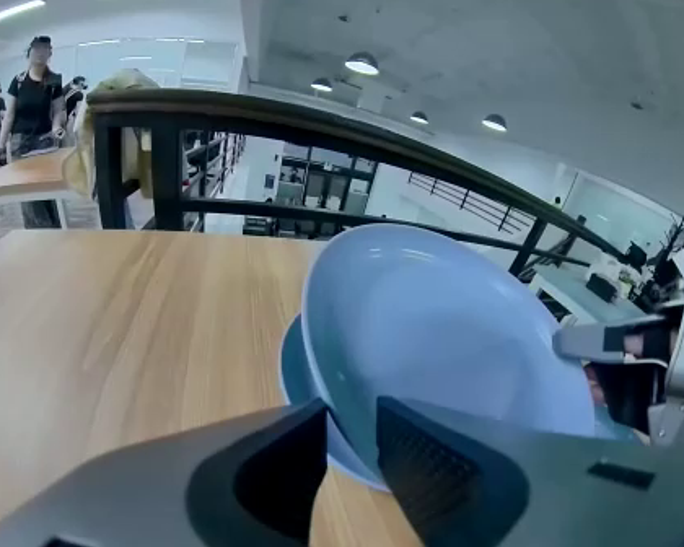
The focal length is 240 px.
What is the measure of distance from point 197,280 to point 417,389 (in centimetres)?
30.9

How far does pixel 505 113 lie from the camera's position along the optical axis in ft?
13.859

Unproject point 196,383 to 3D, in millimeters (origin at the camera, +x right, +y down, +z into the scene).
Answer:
(-133, 100, 194)

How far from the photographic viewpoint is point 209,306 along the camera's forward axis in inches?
11.04

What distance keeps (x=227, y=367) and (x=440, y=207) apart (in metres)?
7.257

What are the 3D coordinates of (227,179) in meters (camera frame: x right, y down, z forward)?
(-1.592, -1.304, 3.116)

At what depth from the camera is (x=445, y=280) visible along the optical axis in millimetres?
213

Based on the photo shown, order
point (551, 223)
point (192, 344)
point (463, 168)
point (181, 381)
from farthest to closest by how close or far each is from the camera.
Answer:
point (551, 223)
point (463, 168)
point (192, 344)
point (181, 381)

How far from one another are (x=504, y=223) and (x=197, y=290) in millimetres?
6106

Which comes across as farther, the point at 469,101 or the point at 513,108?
the point at 469,101

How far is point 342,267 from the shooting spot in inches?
6.67

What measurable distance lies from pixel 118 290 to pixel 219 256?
162 millimetres

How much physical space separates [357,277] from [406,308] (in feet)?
0.148

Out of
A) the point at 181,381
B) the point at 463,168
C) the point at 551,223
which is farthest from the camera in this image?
the point at 551,223

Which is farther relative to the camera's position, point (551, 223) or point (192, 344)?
point (551, 223)

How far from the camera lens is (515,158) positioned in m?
4.598

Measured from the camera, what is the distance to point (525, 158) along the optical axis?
442.3 centimetres

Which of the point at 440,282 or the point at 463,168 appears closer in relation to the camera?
the point at 440,282

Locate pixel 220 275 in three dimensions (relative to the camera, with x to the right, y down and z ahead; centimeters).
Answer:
(-17.7, 0.3, 33.8)

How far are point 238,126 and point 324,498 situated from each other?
583mm

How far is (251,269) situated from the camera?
0.373m

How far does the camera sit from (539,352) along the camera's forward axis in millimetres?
172

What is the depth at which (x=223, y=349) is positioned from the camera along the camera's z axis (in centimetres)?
23.5
